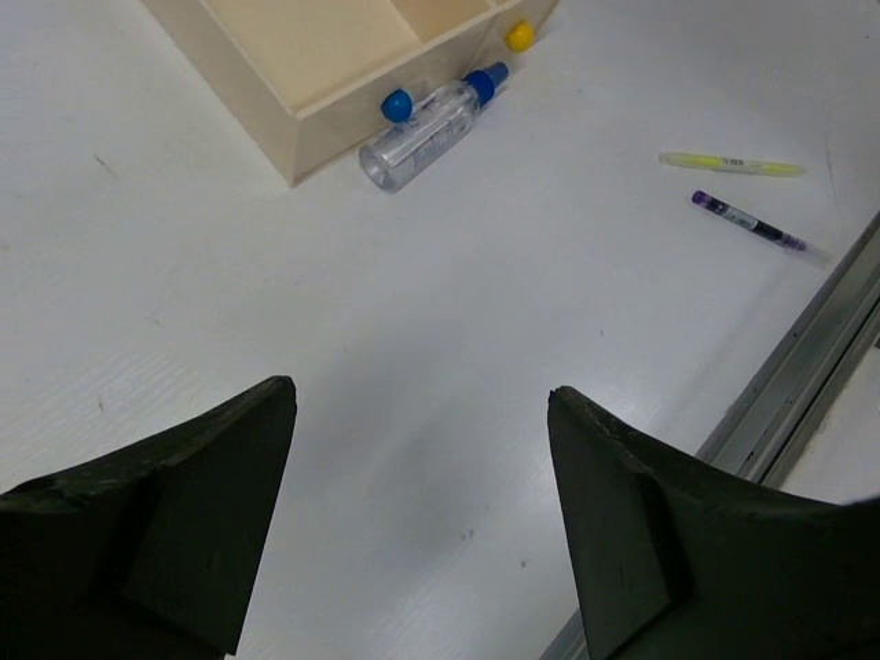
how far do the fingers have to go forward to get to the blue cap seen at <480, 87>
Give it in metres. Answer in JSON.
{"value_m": 0.275}

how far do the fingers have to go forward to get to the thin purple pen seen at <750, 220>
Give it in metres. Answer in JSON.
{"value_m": 0.270}

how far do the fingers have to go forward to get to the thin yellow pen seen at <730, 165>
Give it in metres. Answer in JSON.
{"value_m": 0.312}

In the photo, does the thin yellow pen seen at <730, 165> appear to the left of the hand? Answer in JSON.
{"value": false}

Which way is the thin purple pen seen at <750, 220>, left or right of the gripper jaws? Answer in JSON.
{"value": "right"}

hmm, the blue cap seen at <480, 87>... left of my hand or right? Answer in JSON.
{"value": "right"}

